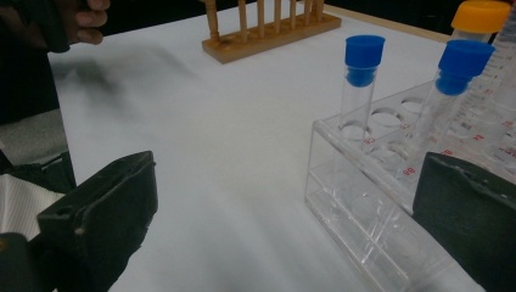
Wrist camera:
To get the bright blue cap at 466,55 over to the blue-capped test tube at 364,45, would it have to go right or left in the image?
left
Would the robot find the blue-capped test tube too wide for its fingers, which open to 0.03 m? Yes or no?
no
